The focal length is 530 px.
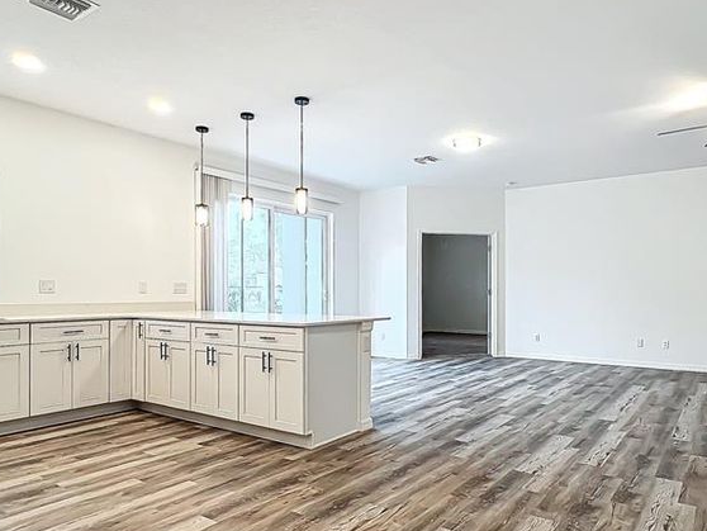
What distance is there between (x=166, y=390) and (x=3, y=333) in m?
1.30

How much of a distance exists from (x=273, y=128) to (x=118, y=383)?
296cm

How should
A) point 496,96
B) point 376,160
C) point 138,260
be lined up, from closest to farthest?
point 496,96 → point 138,260 → point 376,160

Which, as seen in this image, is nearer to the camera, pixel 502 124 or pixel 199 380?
pixel 199 380

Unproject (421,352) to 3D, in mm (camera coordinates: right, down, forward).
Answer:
(1183, 1486, 8657)

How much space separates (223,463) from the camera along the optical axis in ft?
11.8

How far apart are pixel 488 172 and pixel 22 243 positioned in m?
5.76

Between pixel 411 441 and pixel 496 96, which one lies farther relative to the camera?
pixel 496 96

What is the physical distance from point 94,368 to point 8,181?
184 cm

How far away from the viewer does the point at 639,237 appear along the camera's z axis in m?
7.46

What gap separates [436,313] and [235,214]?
7.83 m

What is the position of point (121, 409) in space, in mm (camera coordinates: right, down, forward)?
(-2178, 1398, 5210)

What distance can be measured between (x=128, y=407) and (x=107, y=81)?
117 inches

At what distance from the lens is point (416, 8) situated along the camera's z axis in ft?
10.6

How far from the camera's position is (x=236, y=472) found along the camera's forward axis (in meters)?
3.40

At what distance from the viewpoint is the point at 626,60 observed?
379 cm

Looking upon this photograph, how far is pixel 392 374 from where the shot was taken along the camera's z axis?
23.5 ft

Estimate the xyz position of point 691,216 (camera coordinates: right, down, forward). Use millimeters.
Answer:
(4813, -690, 7026)

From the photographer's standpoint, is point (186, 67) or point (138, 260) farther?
point (138, 260)

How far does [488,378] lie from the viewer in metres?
6.67

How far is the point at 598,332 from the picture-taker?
7.81 metres

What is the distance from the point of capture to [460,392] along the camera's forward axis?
5798 millimetres

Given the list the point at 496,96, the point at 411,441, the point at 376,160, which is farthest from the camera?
the point at 376,160
